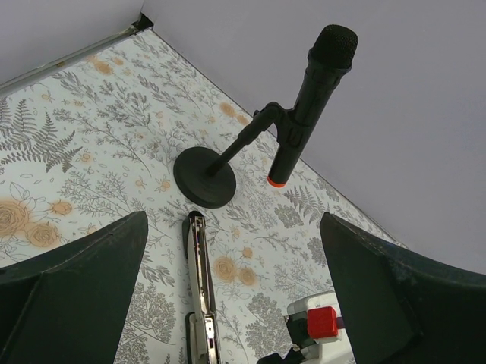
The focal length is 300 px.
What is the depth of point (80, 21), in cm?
49.8
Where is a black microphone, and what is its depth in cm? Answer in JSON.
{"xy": [331, 54], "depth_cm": 30.8}
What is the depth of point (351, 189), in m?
0.756
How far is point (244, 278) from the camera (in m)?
0.456
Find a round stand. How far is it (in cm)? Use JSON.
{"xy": [211, 192], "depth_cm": 48.4}
